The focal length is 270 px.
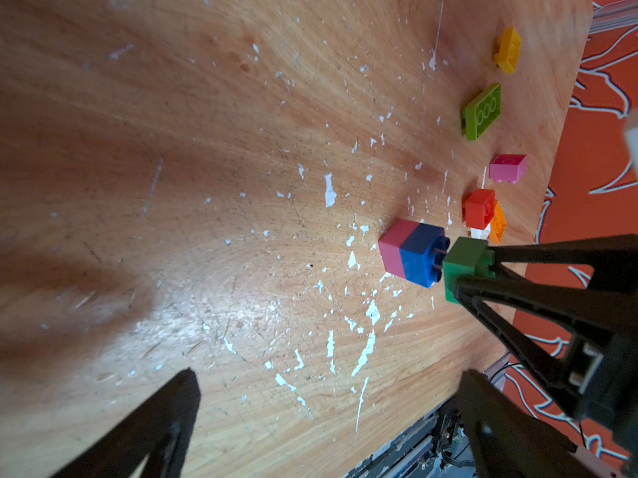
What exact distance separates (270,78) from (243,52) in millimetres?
15

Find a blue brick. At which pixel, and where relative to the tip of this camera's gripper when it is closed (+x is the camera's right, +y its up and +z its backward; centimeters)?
(422,258), offset (6.8, 3.5, -8.6)

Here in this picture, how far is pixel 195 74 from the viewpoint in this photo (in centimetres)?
10.7

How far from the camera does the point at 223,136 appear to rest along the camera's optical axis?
119 mm

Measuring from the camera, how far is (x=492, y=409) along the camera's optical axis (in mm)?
75

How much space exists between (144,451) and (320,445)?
0.18m

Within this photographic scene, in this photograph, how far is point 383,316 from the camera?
0.24 m

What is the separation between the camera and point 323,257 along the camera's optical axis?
0.17 meters

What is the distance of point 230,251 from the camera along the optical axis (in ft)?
0.43

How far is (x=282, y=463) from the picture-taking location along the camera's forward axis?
19.0 cm

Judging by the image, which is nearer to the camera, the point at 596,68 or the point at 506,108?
the point at 506,108

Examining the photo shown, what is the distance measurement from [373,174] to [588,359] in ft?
0.48

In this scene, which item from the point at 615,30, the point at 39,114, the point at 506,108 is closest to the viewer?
the point at 39,114

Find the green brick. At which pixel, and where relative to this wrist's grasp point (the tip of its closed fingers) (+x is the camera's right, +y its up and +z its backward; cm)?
(466,265), offset (9.0, 3.2, -7.1)

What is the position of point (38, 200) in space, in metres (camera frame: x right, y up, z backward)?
(-0.089, 0.011, -0.088)

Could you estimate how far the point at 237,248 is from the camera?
0.14 meters

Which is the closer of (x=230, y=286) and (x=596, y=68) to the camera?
(x=230, y=286)

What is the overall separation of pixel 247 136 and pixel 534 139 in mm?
505

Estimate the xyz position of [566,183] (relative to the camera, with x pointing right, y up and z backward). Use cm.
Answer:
(58.0, 12.1, -60.6)
